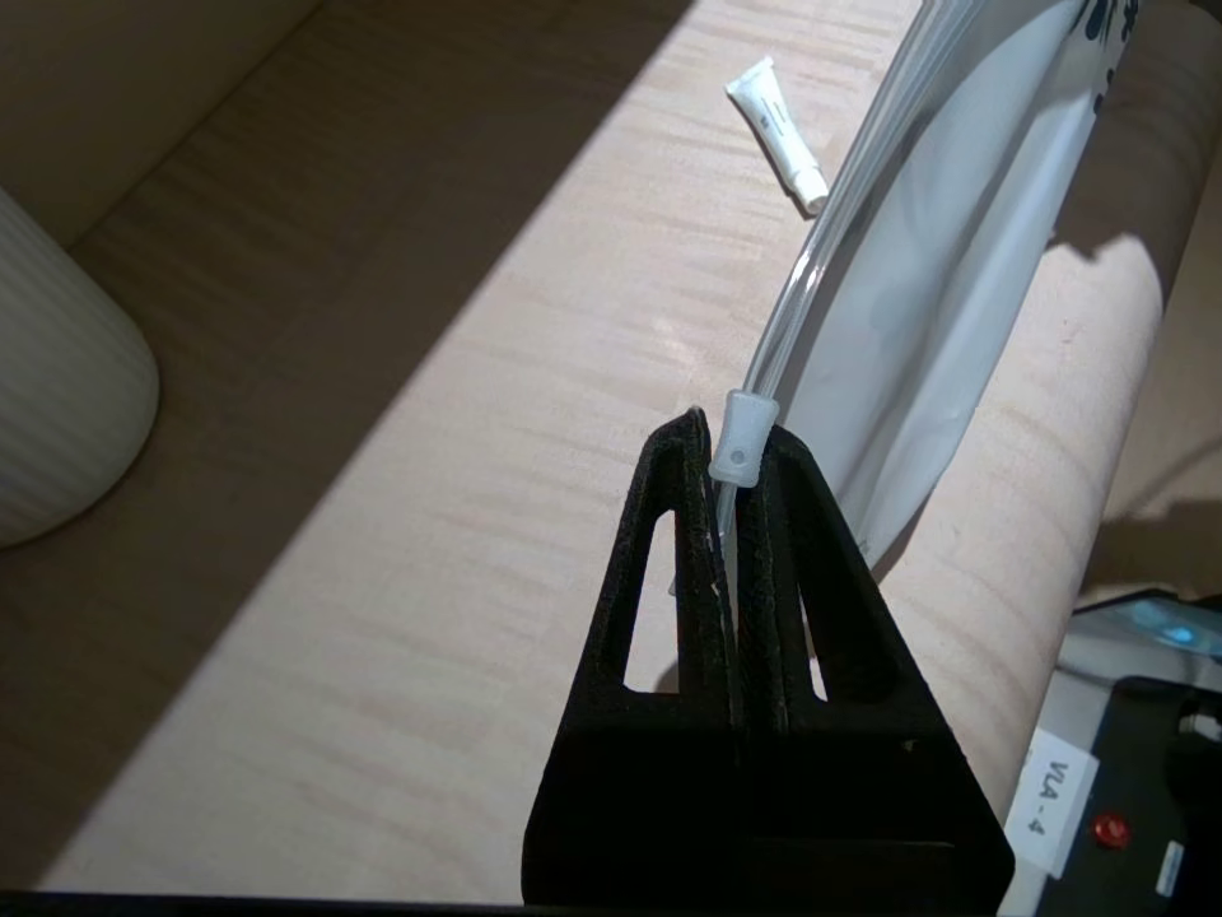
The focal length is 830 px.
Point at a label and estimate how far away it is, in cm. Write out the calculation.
Pixel: (1059, 766)
Endpoints: (1029, 862), (1067, 743)
Size in the image = √((1067 - 1029)² + (862 - 743)²) = 125 px
Actual size ≈ 10.1 cm
Depth = focal length · actual size / size in the image = 830 · 10.1 / 125 = 67.1 cm
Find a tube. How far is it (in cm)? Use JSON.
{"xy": [754, 91], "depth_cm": 31.3}
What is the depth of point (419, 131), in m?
0.325
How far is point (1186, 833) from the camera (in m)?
0.668
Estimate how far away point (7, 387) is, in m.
0.214
